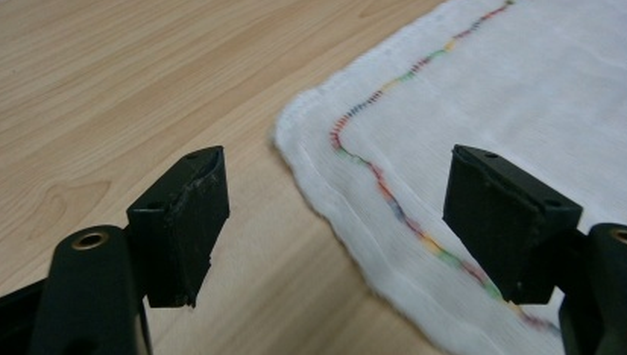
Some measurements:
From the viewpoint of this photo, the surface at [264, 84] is 18.3 centimeters away.
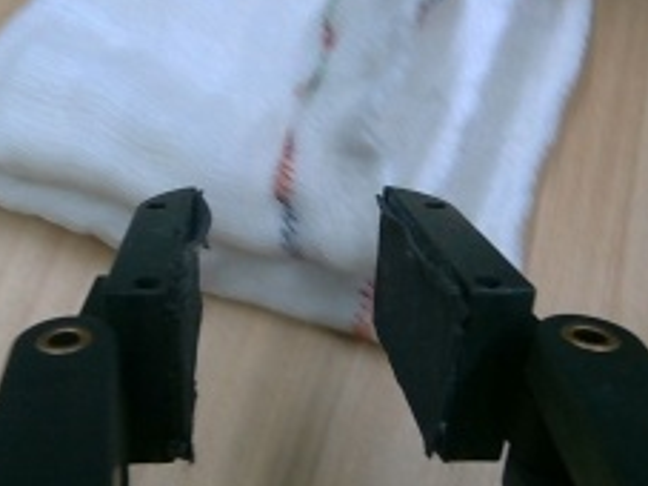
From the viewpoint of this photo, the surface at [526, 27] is 18.7 centimeters away.
